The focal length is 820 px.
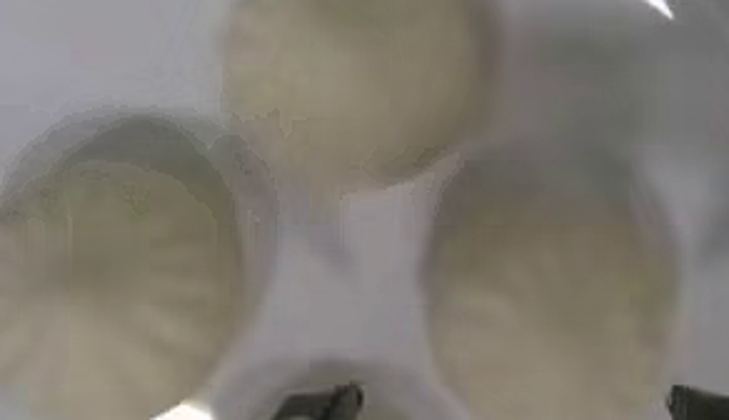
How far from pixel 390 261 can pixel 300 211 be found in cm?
3.3

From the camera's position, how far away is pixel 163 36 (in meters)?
0.263

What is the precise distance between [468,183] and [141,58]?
0.357 ft

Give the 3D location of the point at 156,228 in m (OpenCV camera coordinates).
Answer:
(-0.064, 0.006, 0.267)

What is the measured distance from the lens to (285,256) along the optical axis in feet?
0.875

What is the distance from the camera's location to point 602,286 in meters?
0.261

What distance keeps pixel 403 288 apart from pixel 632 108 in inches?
3.72

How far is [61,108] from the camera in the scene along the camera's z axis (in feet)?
0.871

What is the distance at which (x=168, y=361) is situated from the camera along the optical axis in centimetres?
26.7

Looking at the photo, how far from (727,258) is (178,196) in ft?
0.581

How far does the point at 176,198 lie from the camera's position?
0.875 ft

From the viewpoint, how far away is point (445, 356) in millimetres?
265

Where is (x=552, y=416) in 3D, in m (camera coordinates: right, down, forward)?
(0.062, 0.068, 0.264)

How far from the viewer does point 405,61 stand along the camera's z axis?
0.260 m

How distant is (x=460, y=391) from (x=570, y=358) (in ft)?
0.123

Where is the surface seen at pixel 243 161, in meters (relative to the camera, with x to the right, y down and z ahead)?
(-0.037, -0.015, 0.266)

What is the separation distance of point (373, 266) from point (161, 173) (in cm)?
7.2

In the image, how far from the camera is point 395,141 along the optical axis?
26.3cm
